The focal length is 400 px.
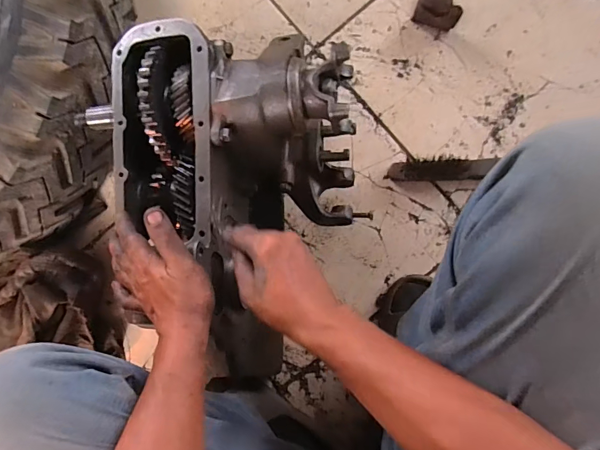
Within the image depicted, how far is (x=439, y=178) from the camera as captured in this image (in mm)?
641

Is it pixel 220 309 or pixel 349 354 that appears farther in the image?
pixel 220 309

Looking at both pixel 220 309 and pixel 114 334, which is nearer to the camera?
pixel 220 309

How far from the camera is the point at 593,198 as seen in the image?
271mm

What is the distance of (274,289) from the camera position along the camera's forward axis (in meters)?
0.355

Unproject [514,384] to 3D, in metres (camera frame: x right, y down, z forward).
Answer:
(0.158, 0.119, 0.305)

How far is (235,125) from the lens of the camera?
458 mm

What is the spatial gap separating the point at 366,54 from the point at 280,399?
582 millimetres

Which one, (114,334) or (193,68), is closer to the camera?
(193,68)

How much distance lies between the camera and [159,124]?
0.474 meters

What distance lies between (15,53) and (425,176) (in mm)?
593

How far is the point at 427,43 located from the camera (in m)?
0.676

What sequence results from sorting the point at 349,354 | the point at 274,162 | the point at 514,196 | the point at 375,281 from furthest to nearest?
the point at 375,281, the point at 274,162, the point at 349,354, the point at 514,196

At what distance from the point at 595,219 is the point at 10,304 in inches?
29.15

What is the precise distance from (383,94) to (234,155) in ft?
1.010

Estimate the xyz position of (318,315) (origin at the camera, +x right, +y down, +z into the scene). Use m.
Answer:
(0.016, 0.078, 0.346)

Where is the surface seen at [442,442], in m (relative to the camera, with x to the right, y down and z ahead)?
(0.100, 0.154, 0.285)

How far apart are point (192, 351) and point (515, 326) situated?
26.6 cm

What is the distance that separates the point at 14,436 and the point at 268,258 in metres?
0.242

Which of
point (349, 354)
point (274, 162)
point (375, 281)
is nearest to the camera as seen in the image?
point (349, 354)

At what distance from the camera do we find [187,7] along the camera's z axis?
72.0cm

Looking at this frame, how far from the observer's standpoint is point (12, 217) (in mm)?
551

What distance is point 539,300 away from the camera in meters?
0.283
